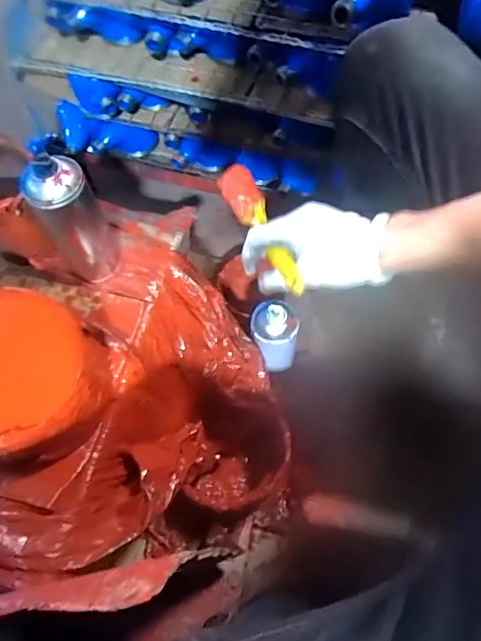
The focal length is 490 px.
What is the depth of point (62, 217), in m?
0.531
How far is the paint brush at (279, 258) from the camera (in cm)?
50.0
